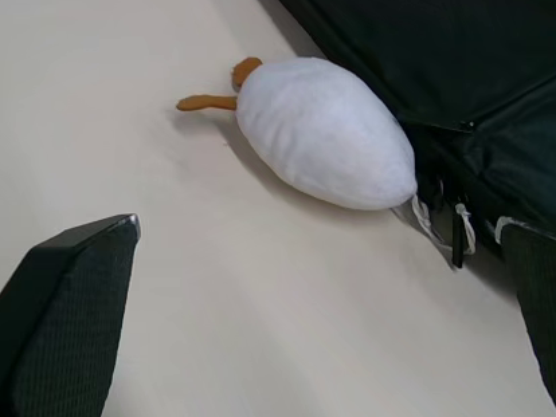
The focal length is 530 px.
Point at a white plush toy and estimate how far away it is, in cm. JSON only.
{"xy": [309, 117], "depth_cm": 22.9}
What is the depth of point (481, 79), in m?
0.247
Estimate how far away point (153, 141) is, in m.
0.258
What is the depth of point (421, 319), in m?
0.207
